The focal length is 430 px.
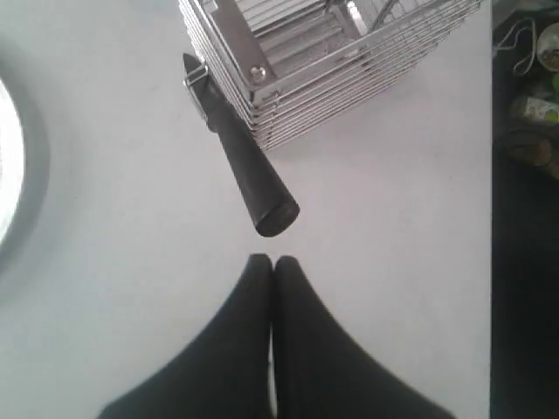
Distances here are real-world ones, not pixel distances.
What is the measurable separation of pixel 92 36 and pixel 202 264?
23.8 cm

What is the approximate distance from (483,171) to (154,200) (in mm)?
311

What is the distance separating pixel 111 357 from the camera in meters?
0.358

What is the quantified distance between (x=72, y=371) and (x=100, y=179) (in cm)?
16.0

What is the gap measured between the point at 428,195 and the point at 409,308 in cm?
10.7

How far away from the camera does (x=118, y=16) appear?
0.415 metres

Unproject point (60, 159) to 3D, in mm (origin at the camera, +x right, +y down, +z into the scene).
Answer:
(-191, -27, 381)

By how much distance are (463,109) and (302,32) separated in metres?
0.175

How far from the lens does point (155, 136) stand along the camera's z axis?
39.4 cm

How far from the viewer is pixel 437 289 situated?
1.296 feet

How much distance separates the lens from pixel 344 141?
412 millimetres

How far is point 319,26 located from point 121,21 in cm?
18.9

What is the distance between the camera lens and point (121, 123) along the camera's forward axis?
15.49 inches

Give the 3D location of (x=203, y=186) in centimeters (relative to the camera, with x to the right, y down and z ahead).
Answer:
(-6.8, -0.3, 39.1)

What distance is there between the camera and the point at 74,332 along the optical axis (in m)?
0.358

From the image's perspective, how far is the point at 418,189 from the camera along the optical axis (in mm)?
409

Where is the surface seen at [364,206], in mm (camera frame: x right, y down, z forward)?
(81, 16, 402)

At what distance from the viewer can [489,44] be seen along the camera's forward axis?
0.442m
